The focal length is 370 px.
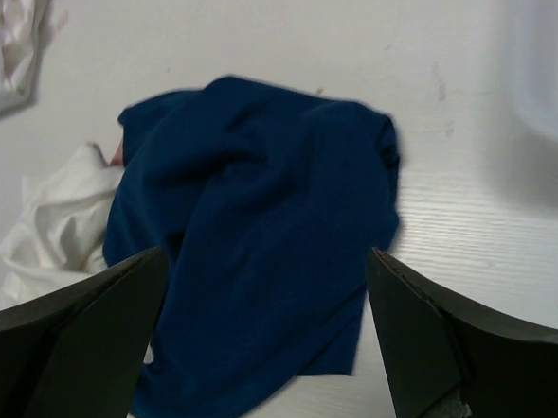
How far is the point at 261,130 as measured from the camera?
292 mm

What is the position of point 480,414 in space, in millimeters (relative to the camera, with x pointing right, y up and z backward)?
(38, -38, -68)

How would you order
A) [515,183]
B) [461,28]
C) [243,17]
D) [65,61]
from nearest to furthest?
1. [515,183]
2. [461,28]
3. [243,17]
4. [65,61]

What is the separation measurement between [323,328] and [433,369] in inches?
8.87

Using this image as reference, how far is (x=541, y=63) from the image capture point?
28.4cm

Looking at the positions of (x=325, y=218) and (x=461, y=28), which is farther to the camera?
(x=461, y=28)

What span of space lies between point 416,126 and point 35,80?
0.58m

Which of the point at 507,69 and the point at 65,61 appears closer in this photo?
the point at 507,69

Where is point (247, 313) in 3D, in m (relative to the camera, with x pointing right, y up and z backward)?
(-0.026, -0.087, -0.306)

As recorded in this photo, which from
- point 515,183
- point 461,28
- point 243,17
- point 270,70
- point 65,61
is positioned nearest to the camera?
point 515,183

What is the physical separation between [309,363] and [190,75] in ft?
1.13

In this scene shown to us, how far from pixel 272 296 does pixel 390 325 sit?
190 mm

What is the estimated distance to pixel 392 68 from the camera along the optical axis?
1.104ft

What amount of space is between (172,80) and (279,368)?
347mm

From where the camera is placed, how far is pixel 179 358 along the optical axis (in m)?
0.33

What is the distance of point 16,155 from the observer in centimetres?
56.2

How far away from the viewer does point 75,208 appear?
34.6 cm

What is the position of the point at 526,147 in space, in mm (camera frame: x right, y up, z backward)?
(188, 47, -278)

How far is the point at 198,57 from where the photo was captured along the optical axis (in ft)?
1.45

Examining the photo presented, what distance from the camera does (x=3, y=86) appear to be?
1.739ft

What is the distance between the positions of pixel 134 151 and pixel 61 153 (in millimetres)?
216

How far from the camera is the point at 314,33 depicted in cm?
38.0
